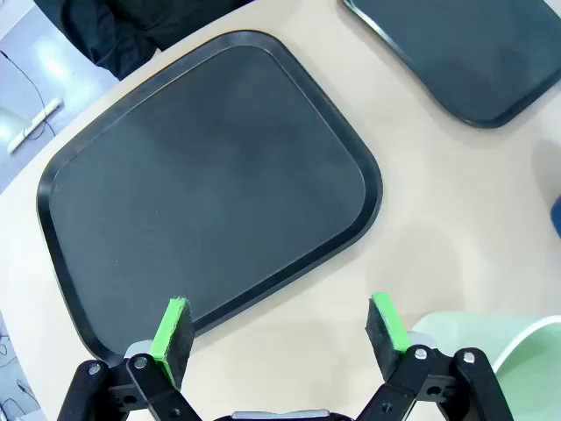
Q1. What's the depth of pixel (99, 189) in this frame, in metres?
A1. Roughly 0.312 m.

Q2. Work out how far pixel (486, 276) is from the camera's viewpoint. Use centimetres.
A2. Roughly 25.5 cm.

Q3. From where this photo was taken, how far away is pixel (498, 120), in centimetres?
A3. Roughly 27.5 cm.

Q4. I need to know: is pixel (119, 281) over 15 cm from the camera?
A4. Yes.

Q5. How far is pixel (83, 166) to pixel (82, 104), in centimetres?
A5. Roughly 149.5 cm.

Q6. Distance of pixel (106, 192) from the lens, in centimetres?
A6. Roughly 31.0 cm.

